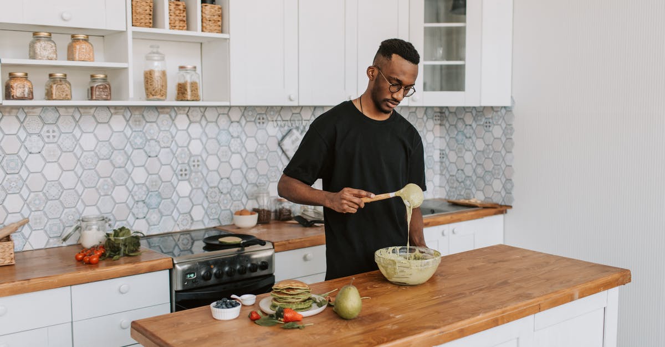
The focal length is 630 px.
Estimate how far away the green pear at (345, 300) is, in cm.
190.7
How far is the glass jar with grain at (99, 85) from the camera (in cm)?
310.2
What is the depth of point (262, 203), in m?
3.871
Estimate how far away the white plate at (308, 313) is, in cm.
199.4
